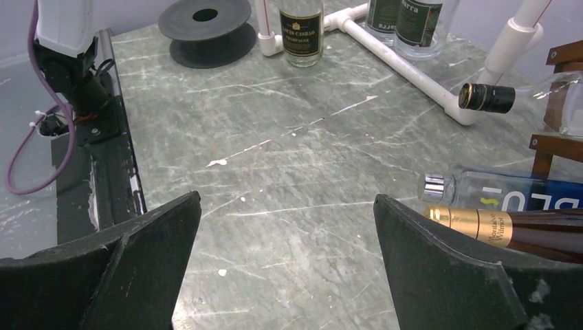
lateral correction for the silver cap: Right: 0.16 meters.
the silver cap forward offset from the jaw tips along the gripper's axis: 0.12 meters.
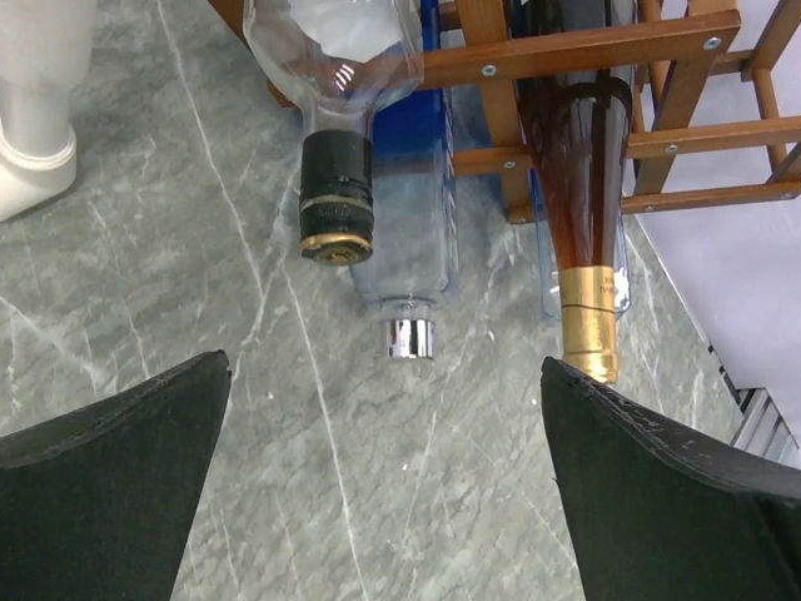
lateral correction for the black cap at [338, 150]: Left: 0.02 meters.
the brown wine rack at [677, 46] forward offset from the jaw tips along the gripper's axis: 0.18 meters.
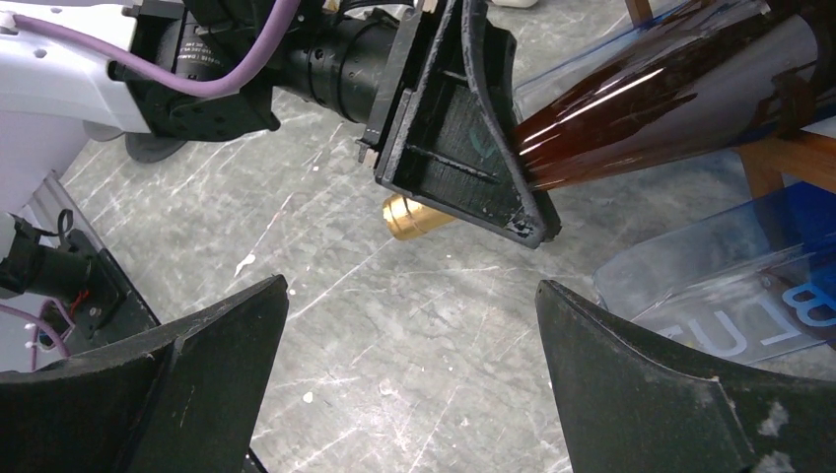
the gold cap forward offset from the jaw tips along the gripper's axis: 0.08 meters.
